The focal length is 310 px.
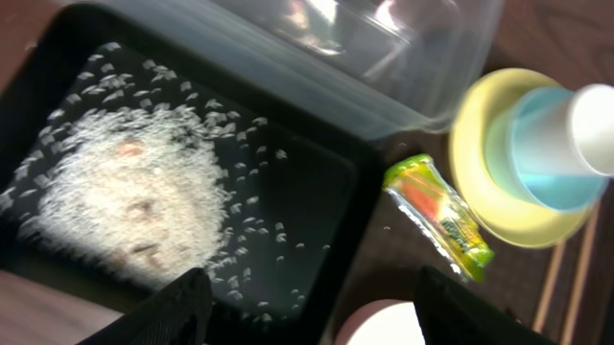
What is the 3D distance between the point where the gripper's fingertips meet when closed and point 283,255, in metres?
0.183

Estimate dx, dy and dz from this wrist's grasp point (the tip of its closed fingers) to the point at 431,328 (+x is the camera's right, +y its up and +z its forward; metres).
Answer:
(0.034, -0.008, -0.011)

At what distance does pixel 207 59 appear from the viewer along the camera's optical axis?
238 millimetres

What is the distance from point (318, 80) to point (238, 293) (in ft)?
0.605

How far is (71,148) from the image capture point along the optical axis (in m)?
0.242

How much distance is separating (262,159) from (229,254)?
8.6 cm

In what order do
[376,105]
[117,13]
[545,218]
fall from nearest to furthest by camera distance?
[376,105] → [117,13] → [545,218]

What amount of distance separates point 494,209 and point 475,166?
0.164 feet

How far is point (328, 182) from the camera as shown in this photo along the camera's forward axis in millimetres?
288

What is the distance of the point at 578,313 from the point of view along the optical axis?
338 millimetres

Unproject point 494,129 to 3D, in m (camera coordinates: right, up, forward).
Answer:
(0.189, 0.044, 0.316)

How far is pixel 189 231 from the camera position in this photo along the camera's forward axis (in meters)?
0.256

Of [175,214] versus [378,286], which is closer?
[175,214]

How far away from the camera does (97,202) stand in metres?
0.242

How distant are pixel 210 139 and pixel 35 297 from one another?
174 millimetres

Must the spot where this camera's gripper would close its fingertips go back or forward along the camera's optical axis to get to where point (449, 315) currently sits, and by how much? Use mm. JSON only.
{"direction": "back", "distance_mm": 22}

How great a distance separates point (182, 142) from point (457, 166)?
26.0cm

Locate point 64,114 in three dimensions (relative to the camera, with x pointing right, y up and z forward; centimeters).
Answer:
(-19.3, 4.6, 24.3)

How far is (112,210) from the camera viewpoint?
9.62 inches

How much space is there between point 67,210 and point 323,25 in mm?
272

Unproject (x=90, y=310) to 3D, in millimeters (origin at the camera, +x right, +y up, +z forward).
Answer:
(-167, -105, 236)

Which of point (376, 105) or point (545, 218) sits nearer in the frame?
point (376, 105)

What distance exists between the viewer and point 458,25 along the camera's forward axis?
25.2 cm

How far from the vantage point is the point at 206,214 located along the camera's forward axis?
0.261 m

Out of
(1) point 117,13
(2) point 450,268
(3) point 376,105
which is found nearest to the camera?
(3) point 376,105

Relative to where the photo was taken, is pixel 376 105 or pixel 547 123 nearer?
pixel 376 105

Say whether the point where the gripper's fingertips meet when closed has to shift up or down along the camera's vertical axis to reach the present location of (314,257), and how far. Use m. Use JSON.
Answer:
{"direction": "down", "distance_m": 0.042}
